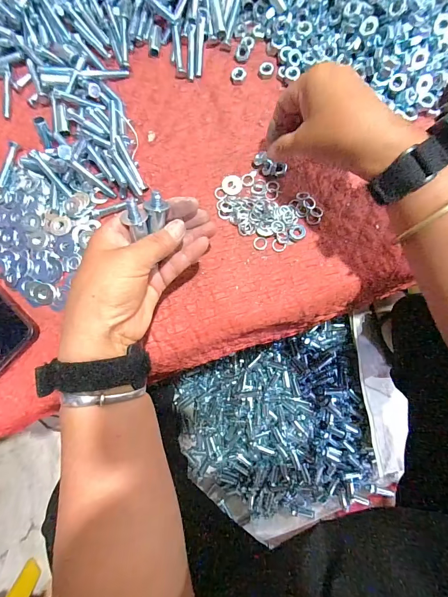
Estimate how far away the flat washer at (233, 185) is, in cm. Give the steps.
Edges: (221, 185), (242, 185)
Real size: about 2.3 cm
Apparent size = 242 - 221 = 21 px
Focal length: about 330 px
Distance from the camera = focal length * real size / apparent size = 330 * 2.3 / 21 = 36.1 cm
